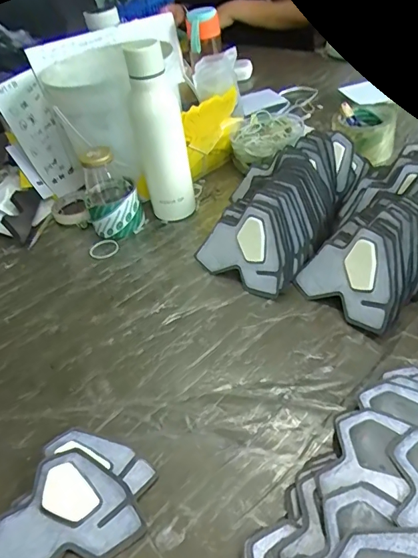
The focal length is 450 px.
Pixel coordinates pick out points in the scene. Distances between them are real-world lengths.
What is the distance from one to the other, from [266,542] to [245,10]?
55.23 inches

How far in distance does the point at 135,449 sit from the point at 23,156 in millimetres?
577

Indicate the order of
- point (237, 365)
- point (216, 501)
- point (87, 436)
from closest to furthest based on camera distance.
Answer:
point (216, 501) → point (87, 436) → point (237, 365)

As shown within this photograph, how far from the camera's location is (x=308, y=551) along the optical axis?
1.026ft

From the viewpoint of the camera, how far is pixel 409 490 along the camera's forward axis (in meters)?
0.32

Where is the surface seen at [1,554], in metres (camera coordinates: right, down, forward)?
(-0.162, 0.215, 0.349)

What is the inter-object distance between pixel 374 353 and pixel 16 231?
0.55 metres

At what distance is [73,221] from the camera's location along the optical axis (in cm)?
72.7

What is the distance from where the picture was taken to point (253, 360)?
467mm

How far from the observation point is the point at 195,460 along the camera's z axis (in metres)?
0.39

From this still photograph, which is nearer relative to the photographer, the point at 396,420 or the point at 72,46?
the point at 396,420

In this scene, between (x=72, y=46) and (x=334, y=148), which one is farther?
(x=72, y=46)

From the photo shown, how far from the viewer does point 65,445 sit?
1.337ft

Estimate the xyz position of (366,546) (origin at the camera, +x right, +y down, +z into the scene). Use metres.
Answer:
(0.106, 0.180, 0.300)

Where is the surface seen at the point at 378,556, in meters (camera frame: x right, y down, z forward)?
(0.112, 0.183, 0.295)

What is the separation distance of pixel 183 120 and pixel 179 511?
52.3 centimetres

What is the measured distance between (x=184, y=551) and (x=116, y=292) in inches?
12.96

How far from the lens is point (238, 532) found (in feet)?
1.13

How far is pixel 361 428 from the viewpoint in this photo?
0.37 meters

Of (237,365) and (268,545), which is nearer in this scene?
(268,545)

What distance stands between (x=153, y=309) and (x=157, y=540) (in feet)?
0.87

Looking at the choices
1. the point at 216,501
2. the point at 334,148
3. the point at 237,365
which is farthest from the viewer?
the point at 334,148

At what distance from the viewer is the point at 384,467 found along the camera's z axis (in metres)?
0.34
